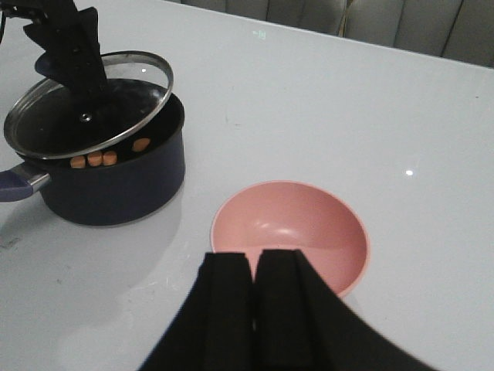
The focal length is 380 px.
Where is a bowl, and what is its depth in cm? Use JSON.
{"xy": [275, 214], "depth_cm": 39.3}
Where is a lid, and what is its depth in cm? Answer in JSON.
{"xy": [43, 127], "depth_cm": 38.7}
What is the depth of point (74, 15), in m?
0.322
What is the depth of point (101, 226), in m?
0.402
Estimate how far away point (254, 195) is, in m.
0.380
